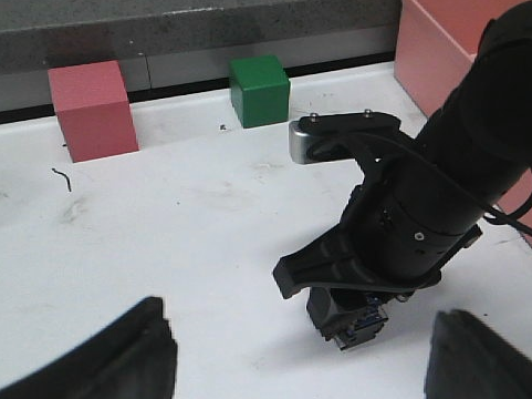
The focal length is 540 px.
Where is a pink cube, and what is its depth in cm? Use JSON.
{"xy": [90, 100], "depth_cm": 46.0}
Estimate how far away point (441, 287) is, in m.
0.446
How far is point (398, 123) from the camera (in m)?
0.349
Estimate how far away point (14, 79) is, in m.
0.496
